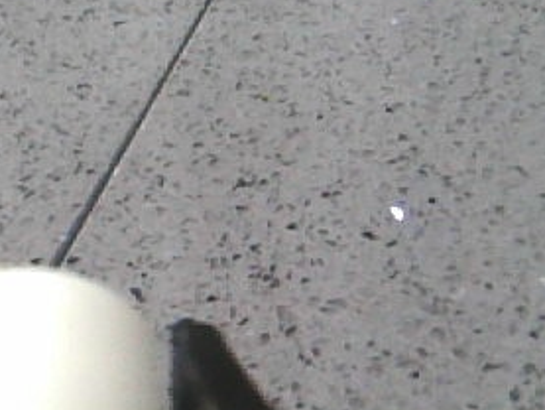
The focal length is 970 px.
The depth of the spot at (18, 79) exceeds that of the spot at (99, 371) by 16.5 cm.
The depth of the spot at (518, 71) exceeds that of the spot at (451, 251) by 4.3 cm.
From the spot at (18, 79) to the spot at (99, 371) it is 17.8 cm.
